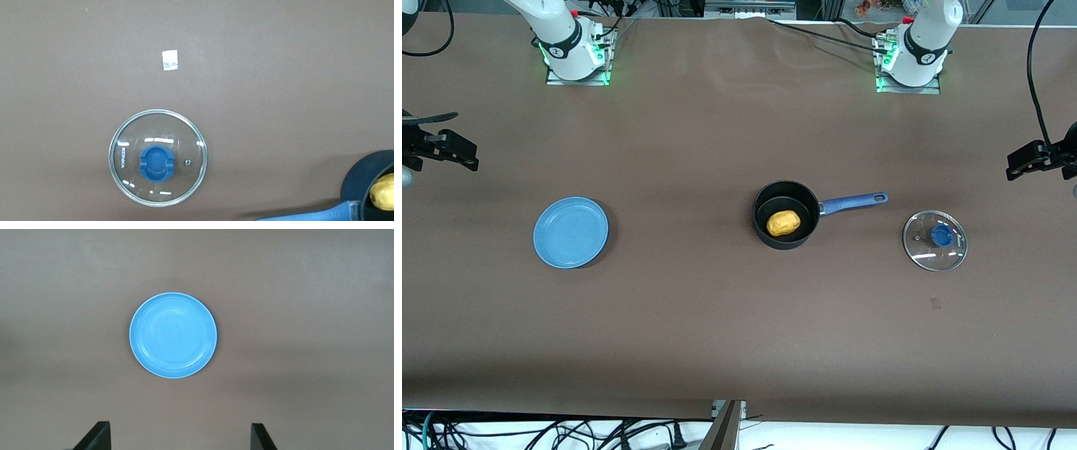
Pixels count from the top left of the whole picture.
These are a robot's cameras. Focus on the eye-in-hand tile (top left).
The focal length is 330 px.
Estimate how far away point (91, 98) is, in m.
0.562
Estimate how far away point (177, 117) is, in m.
0.562
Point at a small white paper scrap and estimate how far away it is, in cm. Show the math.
Location: (170, 60)
Endpoints: (169, 50), (171, 70)
Size in pixels = sqrt((171 - 169)^2 + (70 - 50)^2) = 20 px
Real size ≈ 3.3 cm
Distance = focal length * real size / size in pixels = 330 * 3.3 / 20 = 54.5 cm
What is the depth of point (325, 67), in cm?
54.0
